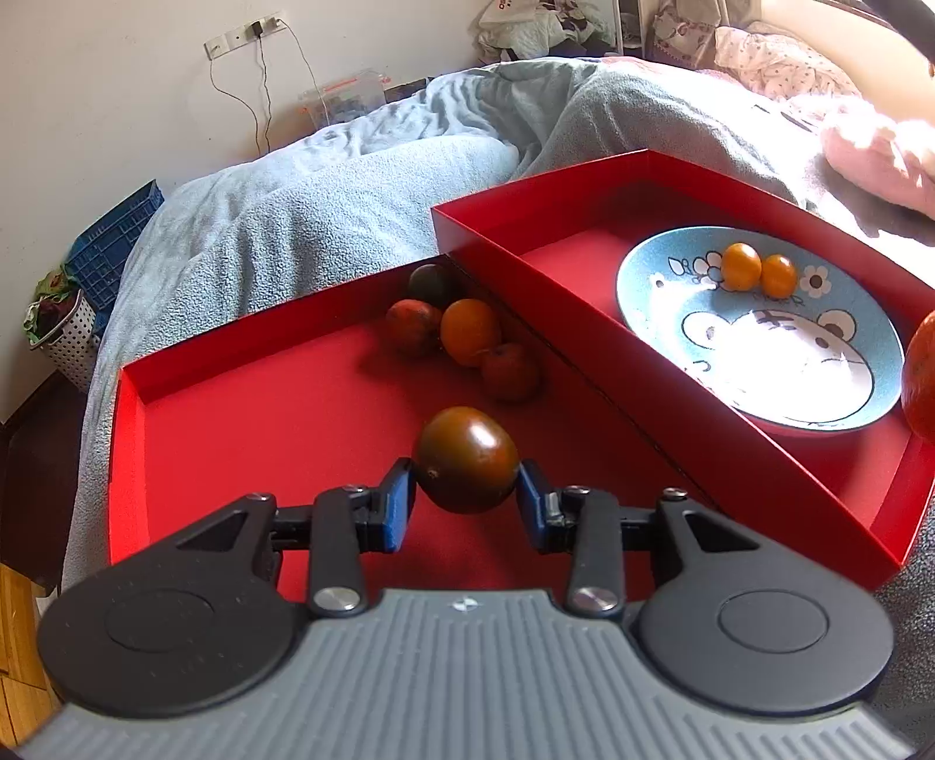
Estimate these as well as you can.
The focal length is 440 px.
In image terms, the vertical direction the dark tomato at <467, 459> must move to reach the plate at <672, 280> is up.
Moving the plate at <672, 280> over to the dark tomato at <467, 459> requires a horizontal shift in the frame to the left.
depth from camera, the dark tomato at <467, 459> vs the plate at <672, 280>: closer
